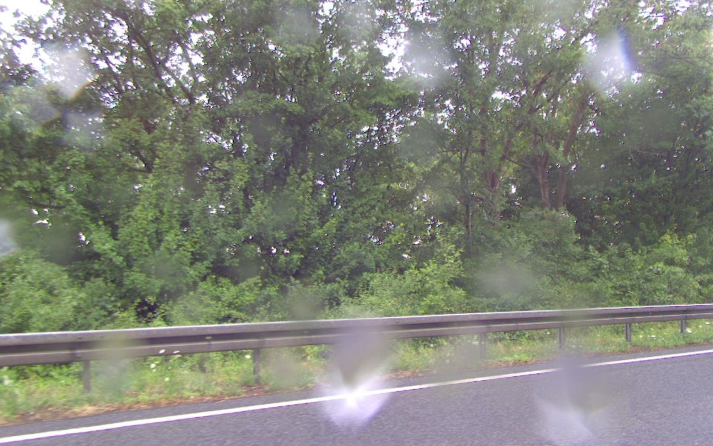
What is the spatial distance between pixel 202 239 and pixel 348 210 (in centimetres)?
393

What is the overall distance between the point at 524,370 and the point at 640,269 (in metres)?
9.49

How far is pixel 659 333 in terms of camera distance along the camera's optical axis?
39.3 feet

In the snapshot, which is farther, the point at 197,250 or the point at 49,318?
the point at 197,250

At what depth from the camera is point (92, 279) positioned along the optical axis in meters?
8.11

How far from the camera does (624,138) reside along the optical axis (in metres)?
19.3

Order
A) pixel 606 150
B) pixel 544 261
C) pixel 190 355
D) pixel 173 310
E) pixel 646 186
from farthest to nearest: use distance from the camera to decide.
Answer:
pixel 606 150 > pixel 646 186 > pixel 544 261 > pixel 173 310 > pixel 190 355

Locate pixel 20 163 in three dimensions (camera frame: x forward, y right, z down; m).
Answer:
(8.85, -5.56, -0.96)

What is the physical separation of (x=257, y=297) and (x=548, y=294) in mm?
6864

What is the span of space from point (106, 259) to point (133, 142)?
2.12 m

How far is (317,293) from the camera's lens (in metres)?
11.0

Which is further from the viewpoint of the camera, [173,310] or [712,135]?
[712,135]

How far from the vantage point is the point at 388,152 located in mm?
14201

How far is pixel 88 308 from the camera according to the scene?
812 cm

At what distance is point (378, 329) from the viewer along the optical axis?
7762 mm

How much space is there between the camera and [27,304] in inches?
269

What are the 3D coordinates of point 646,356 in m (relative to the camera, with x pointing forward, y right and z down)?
(9.25, 4.59, 2.05)

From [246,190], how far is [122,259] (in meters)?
3.09

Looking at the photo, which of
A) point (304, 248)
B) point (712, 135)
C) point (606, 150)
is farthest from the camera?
point (606, 150)

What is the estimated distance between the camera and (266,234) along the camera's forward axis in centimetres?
1078

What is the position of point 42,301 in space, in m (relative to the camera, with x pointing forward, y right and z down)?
(8.05, -4.79, 1.13)

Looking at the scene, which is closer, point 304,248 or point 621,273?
point 304,248

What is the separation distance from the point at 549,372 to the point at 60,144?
9216 mm
